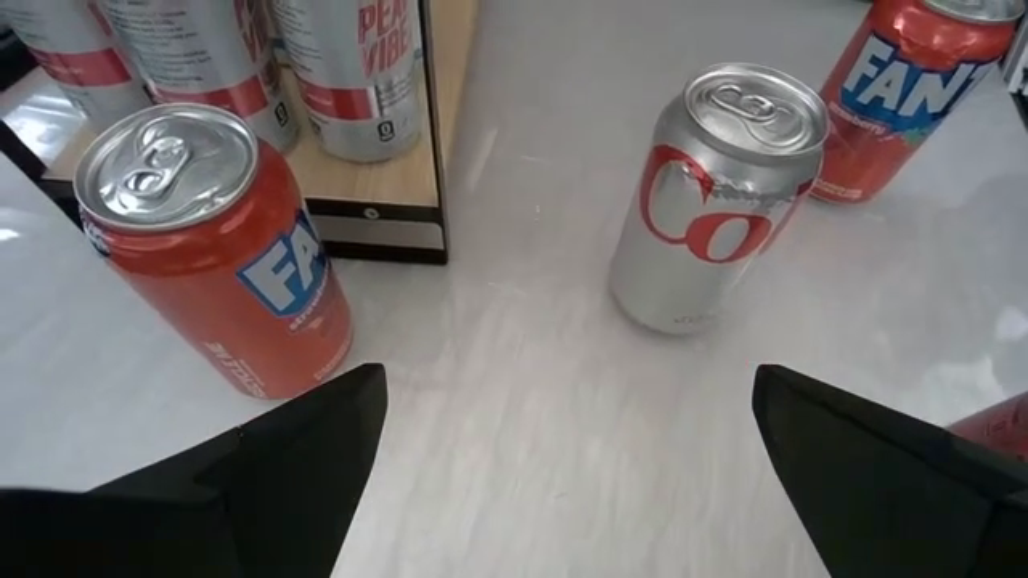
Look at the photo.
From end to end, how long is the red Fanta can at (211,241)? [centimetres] 12.3 centimetres
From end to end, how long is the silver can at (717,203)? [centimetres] 12.9 centimetres
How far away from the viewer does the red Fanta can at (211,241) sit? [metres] 0.154 metres
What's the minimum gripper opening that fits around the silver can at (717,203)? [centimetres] 6.0 centimetres
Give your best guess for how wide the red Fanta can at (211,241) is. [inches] 2.5 inches
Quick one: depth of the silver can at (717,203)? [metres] 0.193 metres
